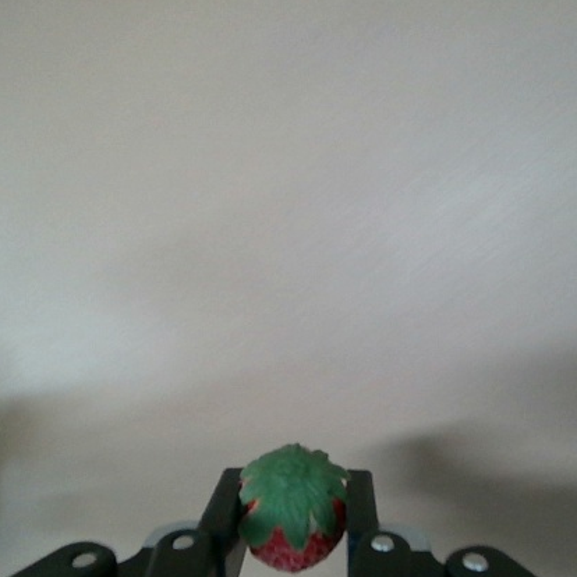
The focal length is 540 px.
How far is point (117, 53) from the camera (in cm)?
26.3
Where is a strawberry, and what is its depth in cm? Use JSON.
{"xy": [293, 491], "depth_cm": 14.1}
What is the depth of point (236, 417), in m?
0.242
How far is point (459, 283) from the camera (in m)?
0.198
